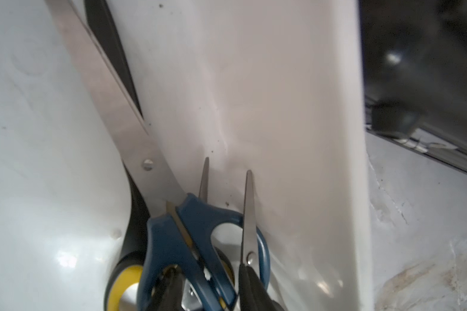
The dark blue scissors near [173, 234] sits 3.0 centimetres from the gripper's fingertips.
